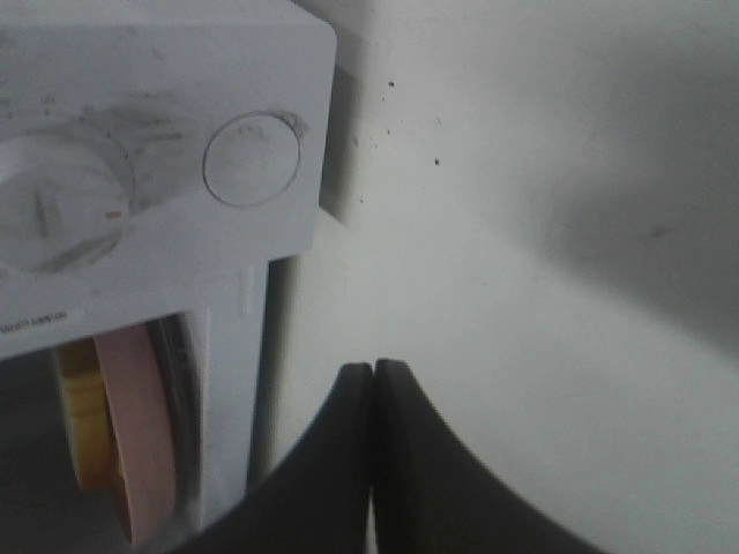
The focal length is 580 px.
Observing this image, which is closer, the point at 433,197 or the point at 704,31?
the point at 704,31

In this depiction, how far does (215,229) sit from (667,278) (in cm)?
14.2

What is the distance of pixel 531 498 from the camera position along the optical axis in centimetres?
18.4

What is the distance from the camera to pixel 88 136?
0.161 metres

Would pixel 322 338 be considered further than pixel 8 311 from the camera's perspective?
Yes

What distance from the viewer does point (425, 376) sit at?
218 mm

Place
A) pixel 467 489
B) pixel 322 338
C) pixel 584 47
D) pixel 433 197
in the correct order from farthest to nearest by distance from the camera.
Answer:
pixel 322 338, pixel 433 197, pixel 584 47, pixel 467 489

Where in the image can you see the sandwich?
[77, 405]

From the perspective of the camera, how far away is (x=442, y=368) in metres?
0.208

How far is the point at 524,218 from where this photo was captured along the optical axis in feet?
0.531

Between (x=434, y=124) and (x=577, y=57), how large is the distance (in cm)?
5.5

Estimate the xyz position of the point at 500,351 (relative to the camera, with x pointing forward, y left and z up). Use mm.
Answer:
(182, -41, -30)

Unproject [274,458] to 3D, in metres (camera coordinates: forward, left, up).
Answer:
(0.370, 0.061, -0.130)

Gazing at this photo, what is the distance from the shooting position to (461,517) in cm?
6.6

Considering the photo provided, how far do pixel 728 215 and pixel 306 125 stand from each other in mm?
131

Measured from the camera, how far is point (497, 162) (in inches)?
6.54

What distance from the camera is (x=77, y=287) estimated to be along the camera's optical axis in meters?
0.186

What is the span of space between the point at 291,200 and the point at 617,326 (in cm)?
12.2
